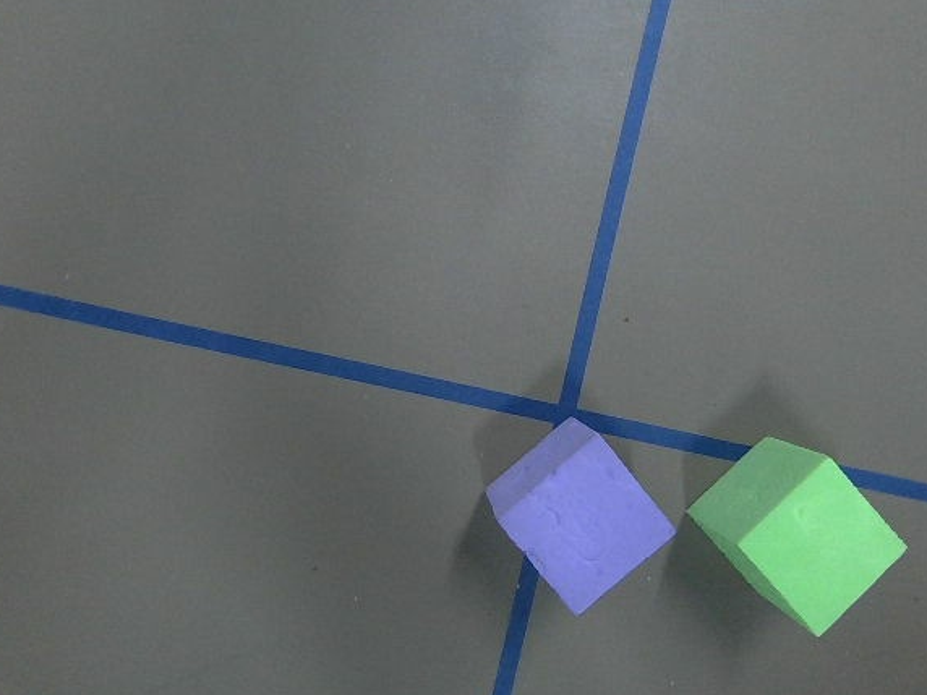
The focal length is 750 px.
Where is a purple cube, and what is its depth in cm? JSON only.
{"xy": [569, 503], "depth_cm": 33.6}
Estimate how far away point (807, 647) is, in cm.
40.7
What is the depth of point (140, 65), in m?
0.370
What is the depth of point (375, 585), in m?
0.385
